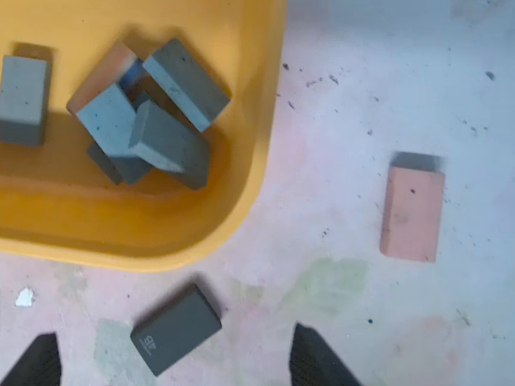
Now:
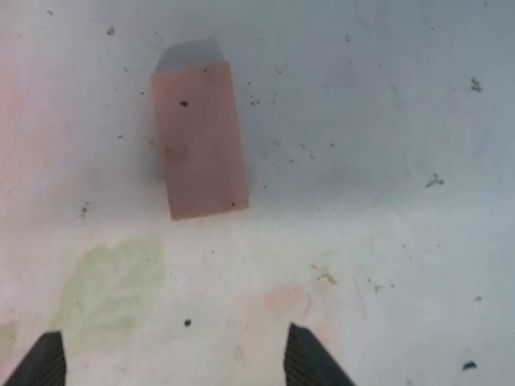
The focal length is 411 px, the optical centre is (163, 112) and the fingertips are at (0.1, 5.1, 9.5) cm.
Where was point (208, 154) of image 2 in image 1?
[419, 224]
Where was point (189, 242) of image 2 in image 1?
[384, 272]
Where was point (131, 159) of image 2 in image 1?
[361, 211]
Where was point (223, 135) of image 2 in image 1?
[432, 217]
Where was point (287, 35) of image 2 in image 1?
[477, 166]
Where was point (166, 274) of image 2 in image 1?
[365, 287]
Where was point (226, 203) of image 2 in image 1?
[422, 256]
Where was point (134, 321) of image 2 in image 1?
[337, 309]
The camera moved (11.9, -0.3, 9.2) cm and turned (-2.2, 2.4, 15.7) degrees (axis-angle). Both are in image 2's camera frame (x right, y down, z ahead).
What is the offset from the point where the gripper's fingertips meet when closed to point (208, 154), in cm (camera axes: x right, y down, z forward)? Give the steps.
Match in image 1: (419, 224)
Lens distortion: small
Corrected for the turn = (419, 224) rotated by (2.2, -2.4, -15.7) degrees = (412, 136)
Shift in x = 412 - 208 = 204 px
Pixels from centre = 412 - 163 = 249 px
Depth = (focal length × move right - pixels from centre × move ahead) / shift = (411 × 11.9 - 249 × 9.2) / 204 = (4890.9 - 2290.8) / 204 = 2600.1 / 204 = 12.7 cm
Right of the camera = (x - centre x) × depth / focal length = (208 - 163) × 12.7 / 411 = 1.4 cm
Down from the camera = (y - centre y) × depth / focal length = (154 - 112) × 12.7 / 411 = 1.3 cm
Offset = (right, down, depth) - fingertips = (1.4, 1.3, 12.7) - (0.1, 5.1, 9.5) = (1.3, -3.8, 3.2) cm
Would closing now pinch that exact spot? no
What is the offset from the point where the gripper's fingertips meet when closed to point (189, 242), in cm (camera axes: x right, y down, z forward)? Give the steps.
Match in image 1: (384, 272)
Lens distortion: small
Corrected for the turn = (384, 272) rotated by (2.2, -2.4, -15.7) degrees = (392, 190)
Shift in x = 392 - 189 = 203 px
Pixels from centre = 392 - 163 = 229 px
Depth = (focal length × move right - pixels from centre × move ahead) / shift = (411 × 11.9 - 229 × 9.2) / 203 = (4890.9 - 2106.8) / 203 = 2784.1 / 203 = 13.7 cm
Right of the camera ≈ 0.9 cm
Down from the camera ≈ 4.0 cm
Offset = (right, down, depth) - fingertips = (0.9, 4.0, 13.7) - (0.1, 5.1, 9.5) = (0.8, -1.1, 4.2) cm
Would closing now pinch that exact spot? no
